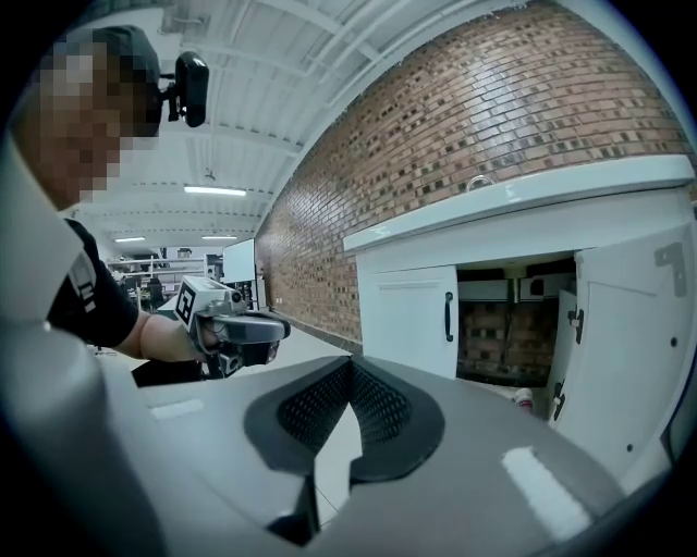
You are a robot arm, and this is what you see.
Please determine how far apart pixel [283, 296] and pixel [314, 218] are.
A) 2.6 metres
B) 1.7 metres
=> B) 1.7 metres
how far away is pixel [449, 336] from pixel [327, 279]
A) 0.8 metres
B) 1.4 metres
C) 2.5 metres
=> B) 1.4 metres
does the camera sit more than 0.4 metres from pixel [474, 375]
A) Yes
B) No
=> A) Yes
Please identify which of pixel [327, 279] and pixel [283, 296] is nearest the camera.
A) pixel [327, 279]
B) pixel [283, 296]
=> A) pixel [327, 279]
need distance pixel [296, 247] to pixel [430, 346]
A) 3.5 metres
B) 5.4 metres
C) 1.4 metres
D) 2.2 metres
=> D) 2.2 metres
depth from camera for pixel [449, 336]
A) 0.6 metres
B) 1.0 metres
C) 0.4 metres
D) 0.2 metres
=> C) 0.4 metres
